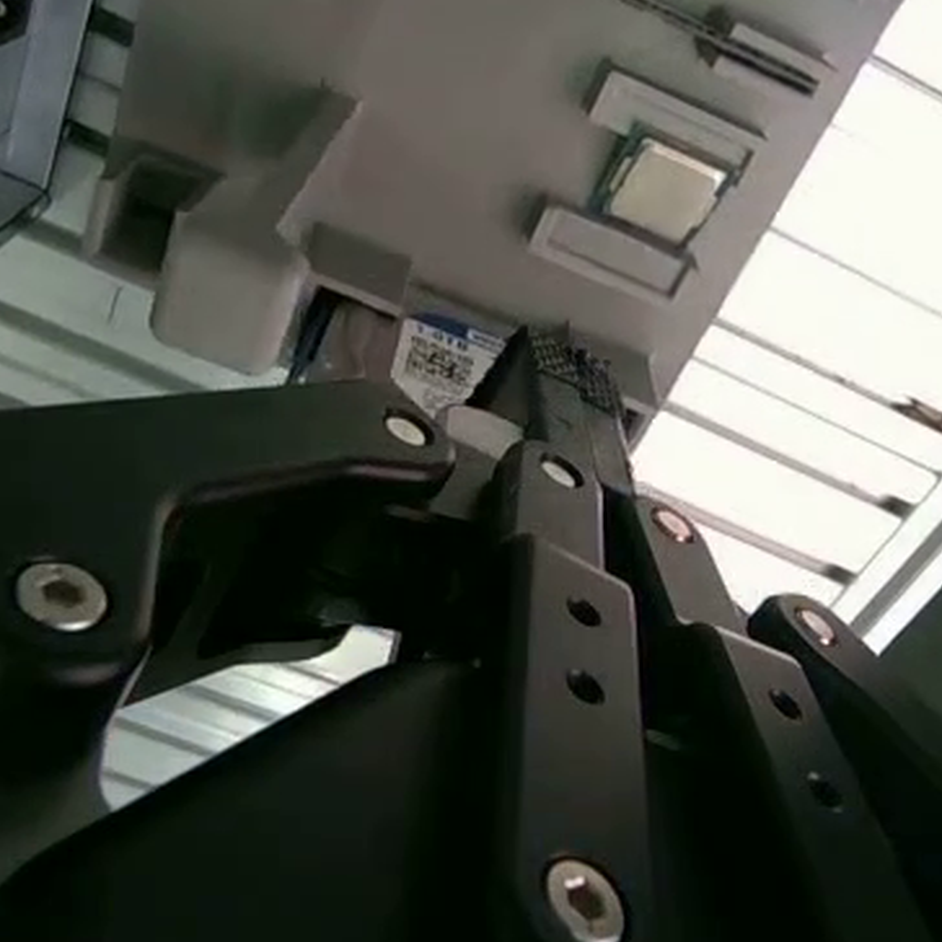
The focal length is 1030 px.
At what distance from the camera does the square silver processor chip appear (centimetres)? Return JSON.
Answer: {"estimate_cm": 33.8}
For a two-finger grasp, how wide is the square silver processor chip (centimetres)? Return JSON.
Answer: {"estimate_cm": 3.4}
